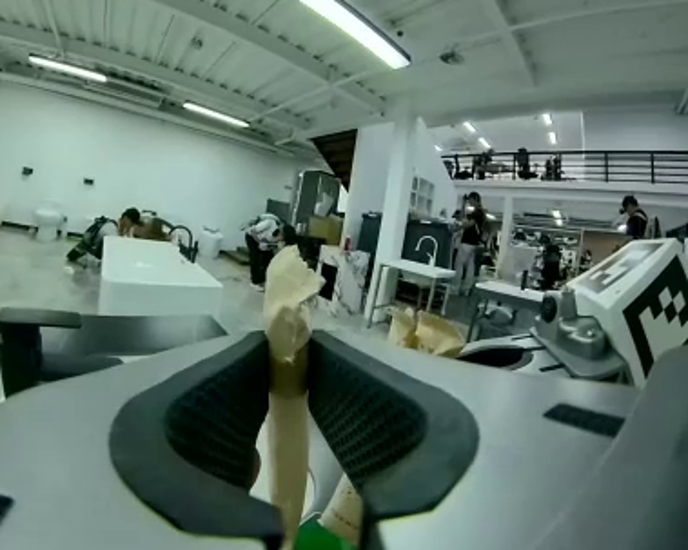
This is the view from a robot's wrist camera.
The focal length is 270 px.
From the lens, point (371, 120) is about 382 centimetres away.
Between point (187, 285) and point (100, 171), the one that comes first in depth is point (187, 285).
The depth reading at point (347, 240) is 424 centimetres.
